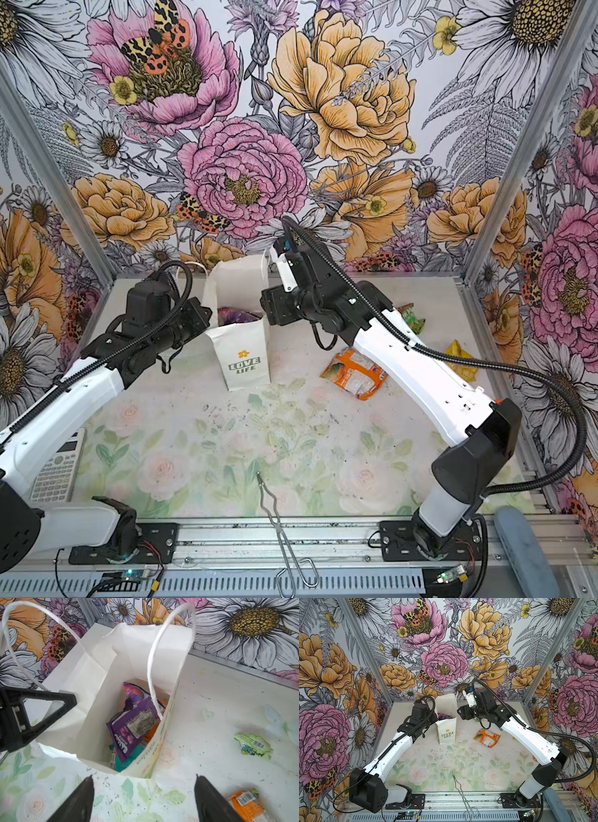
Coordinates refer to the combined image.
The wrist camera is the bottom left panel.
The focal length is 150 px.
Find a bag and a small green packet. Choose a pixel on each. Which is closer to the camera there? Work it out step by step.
Bag: at (96, 673), depth ≈ 24.3 cm
Small green packet: at (253, 746), depth ≈ 32.7 cm
Depths: 24.3 < 32.7
Closer: bag
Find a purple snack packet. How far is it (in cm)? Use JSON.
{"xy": [133, 724], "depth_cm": 31.6}
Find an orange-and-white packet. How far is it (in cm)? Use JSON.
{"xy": [247, 803], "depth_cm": 29.9}
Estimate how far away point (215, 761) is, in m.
0.373
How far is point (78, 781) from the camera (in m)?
0.407
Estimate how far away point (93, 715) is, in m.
0.253
